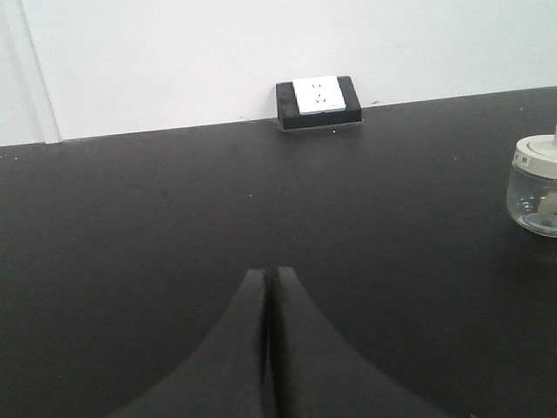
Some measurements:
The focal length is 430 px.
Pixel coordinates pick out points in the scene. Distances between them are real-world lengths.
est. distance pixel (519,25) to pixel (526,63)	8 cm
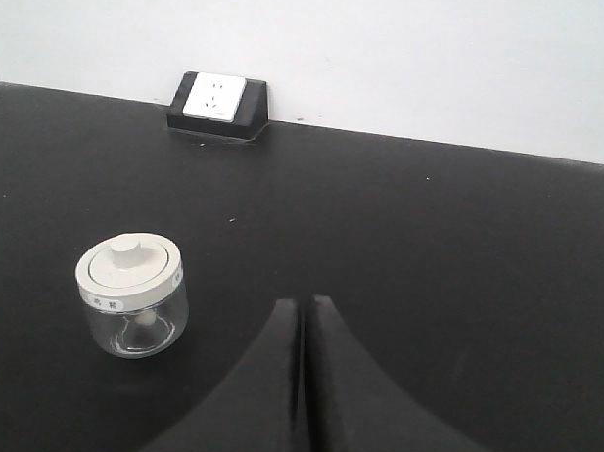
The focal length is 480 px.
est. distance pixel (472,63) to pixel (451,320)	42 cm
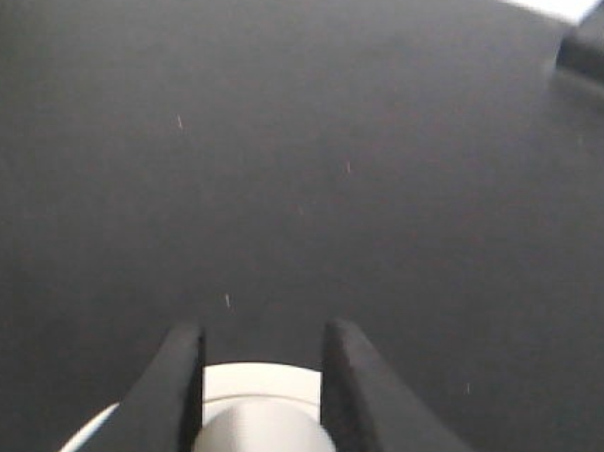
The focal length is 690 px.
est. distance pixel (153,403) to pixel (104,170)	31 cm
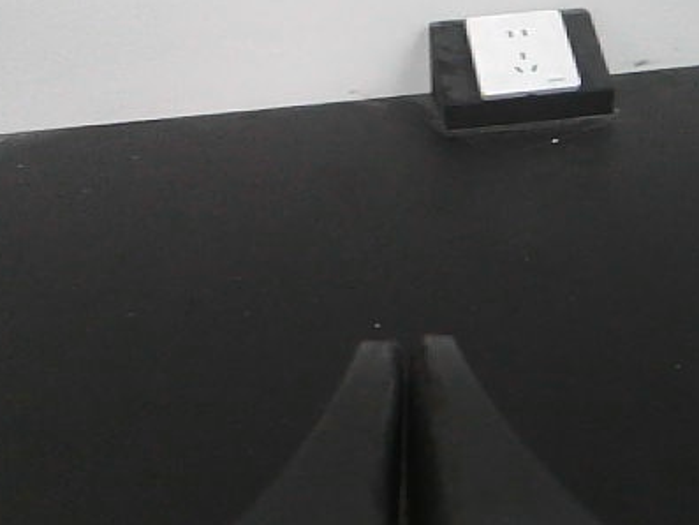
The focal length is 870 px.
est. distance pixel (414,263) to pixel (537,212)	10 cm
